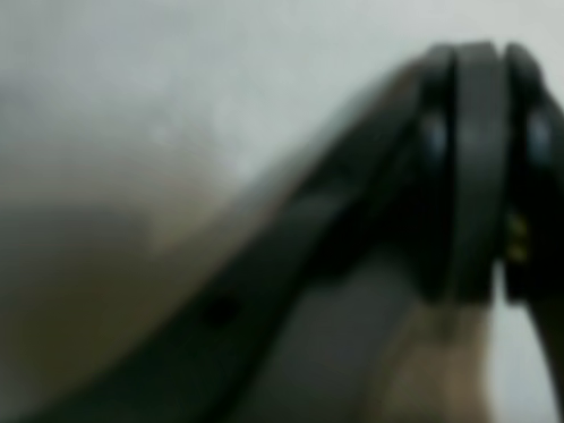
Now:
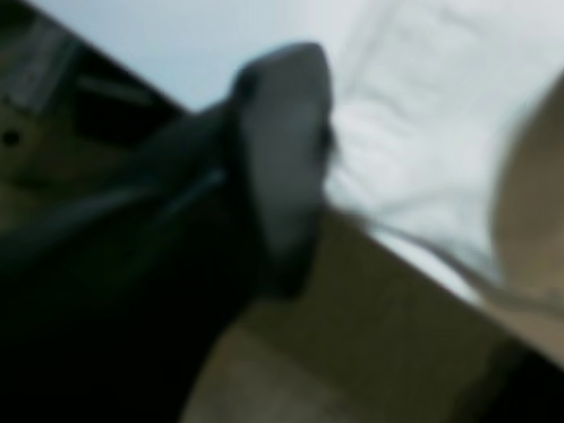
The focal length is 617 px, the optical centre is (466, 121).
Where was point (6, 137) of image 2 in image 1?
out of view
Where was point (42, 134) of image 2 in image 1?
out of view
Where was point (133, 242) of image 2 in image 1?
on the gripper
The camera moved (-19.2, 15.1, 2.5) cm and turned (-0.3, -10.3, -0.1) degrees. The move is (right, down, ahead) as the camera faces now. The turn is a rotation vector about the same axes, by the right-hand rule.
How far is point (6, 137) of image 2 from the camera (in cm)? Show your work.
Same point in image 1: out of view, so can't triangulate
Depth by eye ≈ 81.5 cm
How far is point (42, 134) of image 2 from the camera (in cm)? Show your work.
Same point in image 1: out of view, so can't triangulate
Depth by eye ≈ 80.9 cm
